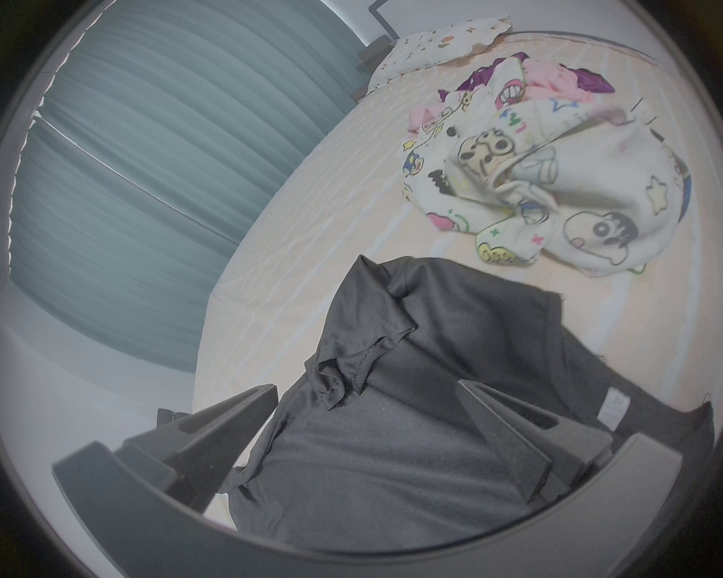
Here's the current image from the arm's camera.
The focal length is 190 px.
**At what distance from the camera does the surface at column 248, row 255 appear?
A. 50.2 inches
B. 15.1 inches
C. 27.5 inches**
C

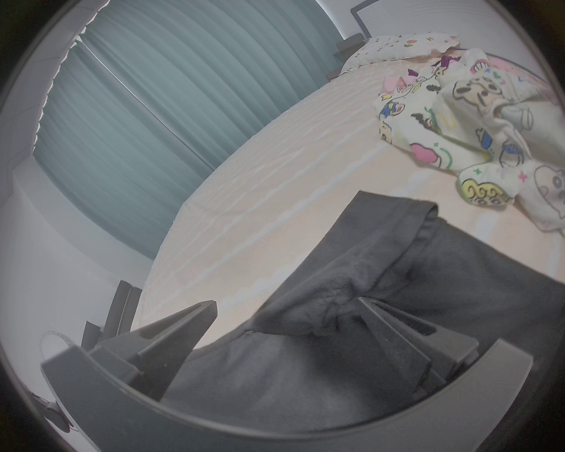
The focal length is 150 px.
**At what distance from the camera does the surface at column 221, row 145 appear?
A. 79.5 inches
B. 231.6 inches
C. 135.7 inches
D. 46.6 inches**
D

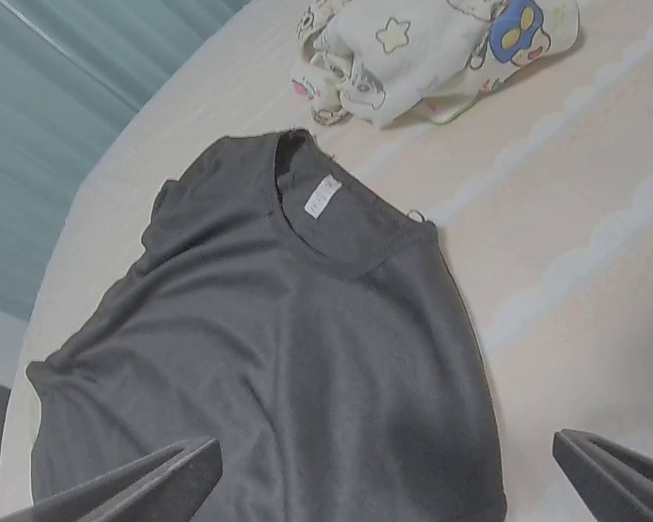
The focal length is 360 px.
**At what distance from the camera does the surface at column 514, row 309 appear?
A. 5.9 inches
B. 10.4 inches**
A

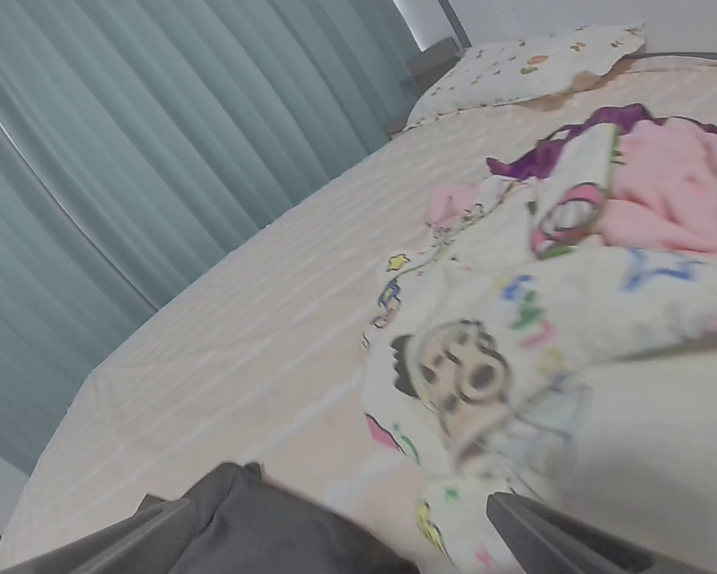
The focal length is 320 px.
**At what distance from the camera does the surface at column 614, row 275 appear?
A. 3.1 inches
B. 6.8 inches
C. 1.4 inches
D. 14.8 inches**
A

